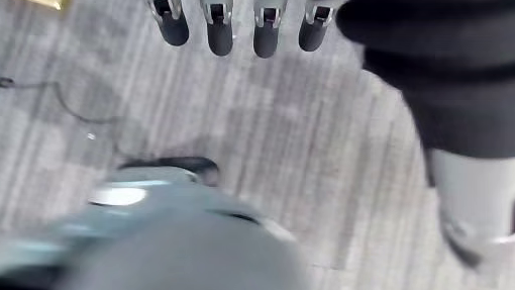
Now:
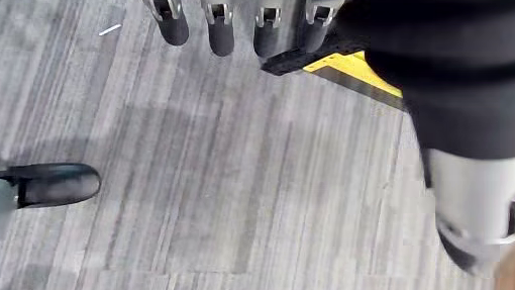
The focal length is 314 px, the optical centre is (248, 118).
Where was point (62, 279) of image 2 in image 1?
hidden
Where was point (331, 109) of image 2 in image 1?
hidden
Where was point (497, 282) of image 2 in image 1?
out of view
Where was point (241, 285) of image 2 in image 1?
[341, 281]
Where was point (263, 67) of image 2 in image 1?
[363, 68]
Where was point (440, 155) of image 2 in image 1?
on the gripper
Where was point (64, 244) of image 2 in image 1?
hidden
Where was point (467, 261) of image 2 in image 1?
on the gripper
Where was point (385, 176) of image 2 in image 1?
hidden
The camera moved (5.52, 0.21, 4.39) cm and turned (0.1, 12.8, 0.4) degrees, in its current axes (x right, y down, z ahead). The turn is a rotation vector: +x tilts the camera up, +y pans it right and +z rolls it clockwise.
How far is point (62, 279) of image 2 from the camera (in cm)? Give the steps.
Match in image 1: hidden, so can't triangulate
Depth by eye ≈ 49.3 cm
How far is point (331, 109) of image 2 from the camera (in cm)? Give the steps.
Match in image 1: hidden, so can't triangulate
Depth by eye ≈ 73.0 cm
